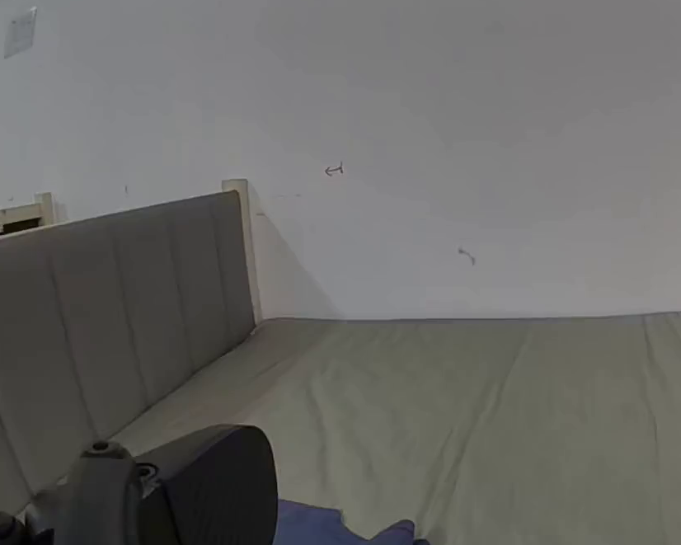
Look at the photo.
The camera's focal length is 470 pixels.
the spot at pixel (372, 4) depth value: 1.047 meters
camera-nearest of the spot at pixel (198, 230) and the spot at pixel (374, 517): the spot at pixel (374, 517)
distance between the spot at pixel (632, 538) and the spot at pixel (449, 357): 0.578 meters
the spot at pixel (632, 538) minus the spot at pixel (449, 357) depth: -0.559 meters
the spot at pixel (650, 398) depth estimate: 0.642 meters
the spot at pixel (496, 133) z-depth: 1.027 meters
